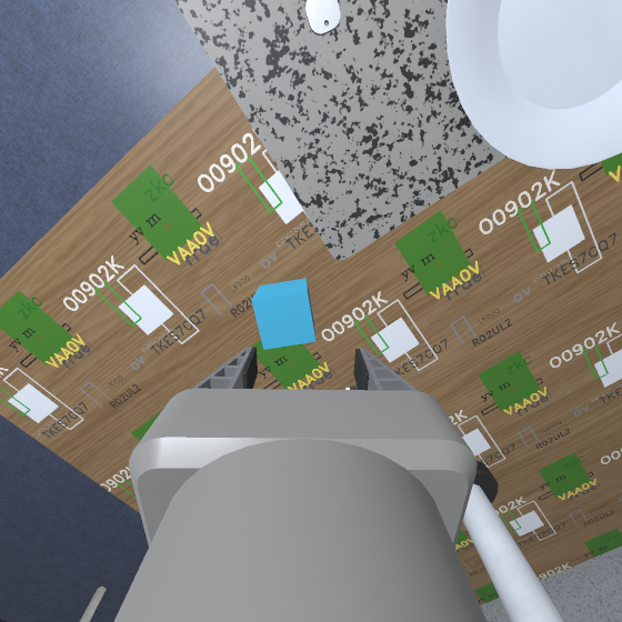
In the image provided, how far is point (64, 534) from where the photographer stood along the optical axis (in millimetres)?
1342

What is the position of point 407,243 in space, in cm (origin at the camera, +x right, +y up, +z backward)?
(10.2, 7.1, -30.1)

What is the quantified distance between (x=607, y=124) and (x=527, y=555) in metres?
0.63

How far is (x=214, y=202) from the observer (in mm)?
283

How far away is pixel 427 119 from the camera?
0.863 feet

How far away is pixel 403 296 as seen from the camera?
0.32 metres

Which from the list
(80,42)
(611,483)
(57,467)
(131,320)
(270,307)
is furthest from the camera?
(57,467)

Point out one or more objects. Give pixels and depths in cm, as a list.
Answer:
- plate (540,77): 25.1 cm
- block (284,313): 26.9 cm

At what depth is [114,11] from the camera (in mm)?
714

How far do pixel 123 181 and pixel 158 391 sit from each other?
0.24 metres

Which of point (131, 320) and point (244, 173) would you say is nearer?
point (244, 173)

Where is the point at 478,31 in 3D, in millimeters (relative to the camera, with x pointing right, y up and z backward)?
(138, 230, -234)

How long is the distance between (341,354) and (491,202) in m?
0.23

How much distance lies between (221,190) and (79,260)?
0.557ft

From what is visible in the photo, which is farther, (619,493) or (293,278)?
(619,493)

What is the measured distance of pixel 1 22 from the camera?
71.5 centimetres

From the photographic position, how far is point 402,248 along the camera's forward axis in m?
0.30

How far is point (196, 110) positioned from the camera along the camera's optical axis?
0.26 m
